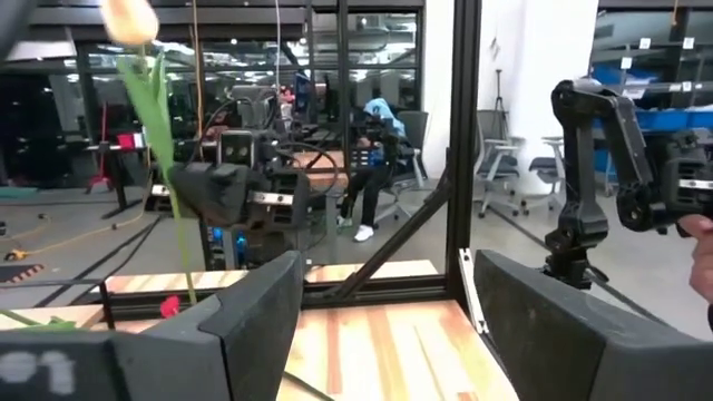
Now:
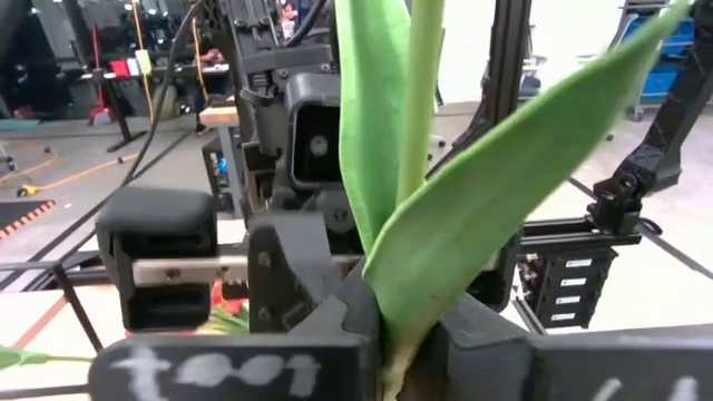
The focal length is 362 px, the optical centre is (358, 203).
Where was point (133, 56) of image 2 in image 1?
[138, 131]
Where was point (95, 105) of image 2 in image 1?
[94, 174]
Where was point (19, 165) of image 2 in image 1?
[11, 230]
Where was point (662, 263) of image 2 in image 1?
hidden
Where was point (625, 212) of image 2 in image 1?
[572, 260]
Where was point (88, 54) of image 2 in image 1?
[95, 128]
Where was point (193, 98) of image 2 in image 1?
hidden
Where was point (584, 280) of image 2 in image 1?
hidden
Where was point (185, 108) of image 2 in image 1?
hidden
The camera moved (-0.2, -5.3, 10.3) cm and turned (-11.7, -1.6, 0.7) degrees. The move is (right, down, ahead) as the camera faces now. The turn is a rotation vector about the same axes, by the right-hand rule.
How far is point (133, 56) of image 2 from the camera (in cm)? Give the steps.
Match in image 1: (138, 131)
Lens distortion: small
Corrected for the turn = (138, 131) rotated by (11.7, 1.6, -0.7) degrees = (137, 55)
Disparity in x = 137 - 133 = 4 px, too small to triangulate
Depth by eye ≈ 368.6 cm
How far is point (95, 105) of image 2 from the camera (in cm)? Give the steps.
Match in image 1: (94, 174)
Lens distortion: small
Corrected for the turn = (94, 174) rotated by (11.7, 1.6, -0.7) degrees = (99, 102)
Disparity in x = 99 - 95 = 4 px, too small to triangulate
Depth by eye ≈ 441.8 cm
